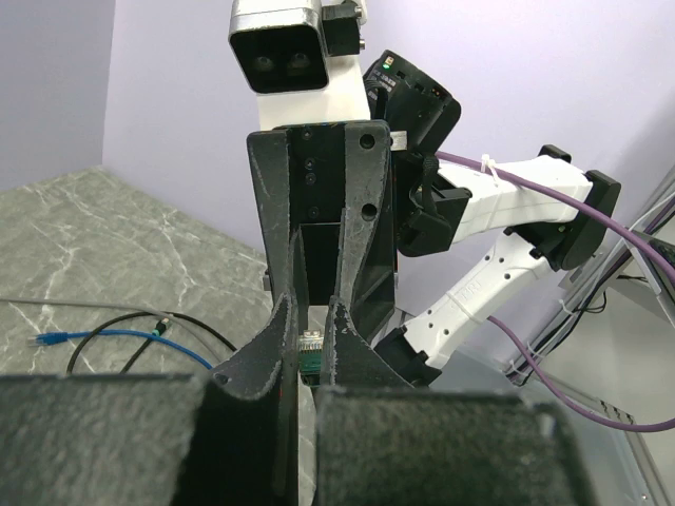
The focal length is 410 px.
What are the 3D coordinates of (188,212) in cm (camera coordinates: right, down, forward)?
(-32.7, -9.6, 91.2)

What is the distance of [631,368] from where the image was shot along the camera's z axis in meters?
0.798

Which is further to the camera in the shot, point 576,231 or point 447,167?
point 576,231

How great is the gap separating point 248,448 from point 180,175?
911 millimetres

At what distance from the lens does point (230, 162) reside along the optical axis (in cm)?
82.8

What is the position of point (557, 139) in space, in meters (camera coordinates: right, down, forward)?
(0.344, -0.181, 0.637)

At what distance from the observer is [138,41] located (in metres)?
0.784

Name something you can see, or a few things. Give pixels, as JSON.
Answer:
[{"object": "plug", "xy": [309, 353]}]

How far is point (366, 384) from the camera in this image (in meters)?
0.075

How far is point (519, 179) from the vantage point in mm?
383

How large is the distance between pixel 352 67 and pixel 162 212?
746 mm

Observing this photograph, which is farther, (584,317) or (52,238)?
(584,317)

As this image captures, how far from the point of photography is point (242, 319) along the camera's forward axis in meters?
0.685

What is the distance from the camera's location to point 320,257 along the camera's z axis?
22.8cm

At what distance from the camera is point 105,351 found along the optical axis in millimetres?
542

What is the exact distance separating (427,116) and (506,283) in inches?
11.51

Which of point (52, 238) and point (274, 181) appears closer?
point (274, 181)

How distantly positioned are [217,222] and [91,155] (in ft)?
1.029
